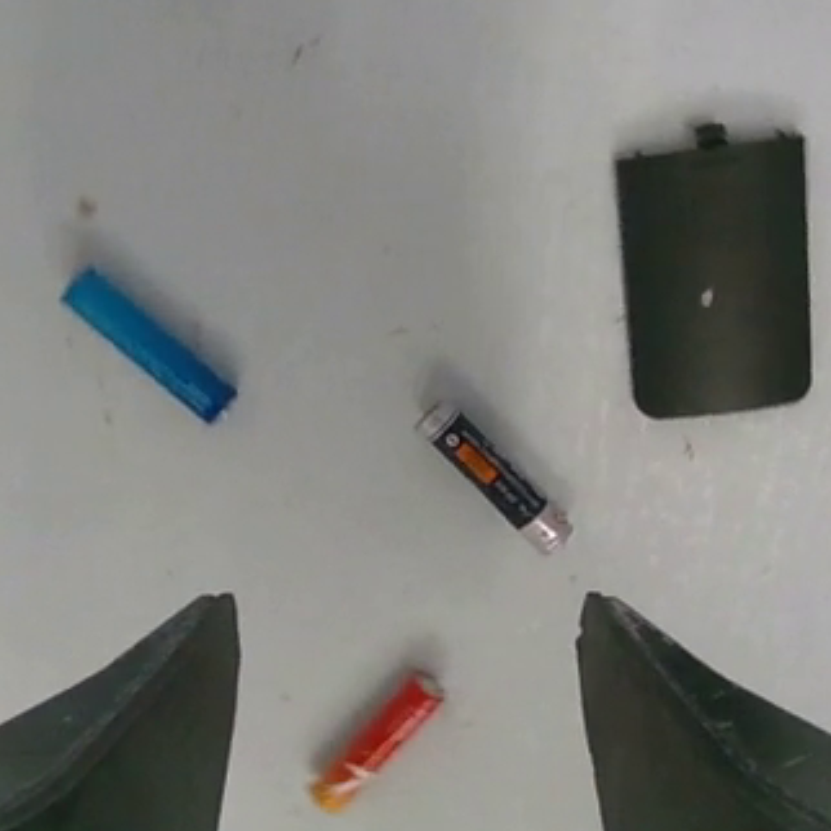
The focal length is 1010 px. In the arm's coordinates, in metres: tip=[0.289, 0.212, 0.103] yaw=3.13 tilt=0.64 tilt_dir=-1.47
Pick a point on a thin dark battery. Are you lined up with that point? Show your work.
Thin dark battery: pixel (458, 440)
Spot straight below the gripper: (443, 476)
Gap right in the picture ≈ 0.004 m
Gap up in the picture ≈ 0.010 m
Picture right, in the arm's axes = (cos(yaw), sin(yaw)) = (cos(3.13), sin(3.13)) = (-1.000, 0.012)
Picture up, in the arm's axes = (-sin(yaw), cos(yaw)) = (-0.012, -1.000)
Move = gap right * picture right + gap up * picture up = 0.004 * (-1.000, 0.012) + 0.010 * (-0.012, -1.000) = (-0.004, -0.010) m
New position = tip + move = (0.289, 0.212) + (-0.004, -0.010) = (0.285, 0.202) m
Length of the move = sqrt((-0.004)^2 + (-0.010)^2) = 0.011 m
Lined up (within 0.02 m)? 0.011 < 0.02, so yes
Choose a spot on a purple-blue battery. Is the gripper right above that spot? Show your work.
Purple-blue battery: pixel (96, 300)
Spot straight below the gripper: (443, 476)
Gap right in the picture ≈ -0.074 m
Gap up in the picture ≈ 0.041 m
Picture right, in the arm's axes = (cos(yaw), sin(yaw)) = (cos(3.13), sin(3.13)) = (-1.000, 0.012)
Picture up, in the arm's axes = (-sin(yaw), cos(yaw)) = (-0.012, -1.000)
Move = gap right * picture right + gap up * picture up = -0.074 * (-1.000, 0.012) + 0.041 * (-0.012, -1.000) = (0.074, -0.042) m
New position = tip + move = (0.289, 0.212) + (0.074, -0.042) = (0.363, 0.170) m
Length of the move = sqrt(0.074^2 + (-0.042)^2) = 0.085 m
Lined up (within 0.02 m)? 0.085 >= 0.02, so no
